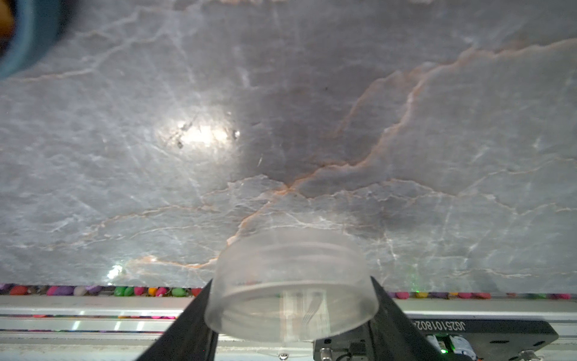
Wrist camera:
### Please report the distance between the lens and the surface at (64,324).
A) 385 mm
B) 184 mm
B

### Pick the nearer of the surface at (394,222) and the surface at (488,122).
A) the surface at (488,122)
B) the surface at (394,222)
A

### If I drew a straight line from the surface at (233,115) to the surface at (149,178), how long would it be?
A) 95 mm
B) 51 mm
B

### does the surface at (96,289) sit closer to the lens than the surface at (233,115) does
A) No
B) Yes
A

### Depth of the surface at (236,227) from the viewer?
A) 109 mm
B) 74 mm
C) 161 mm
A

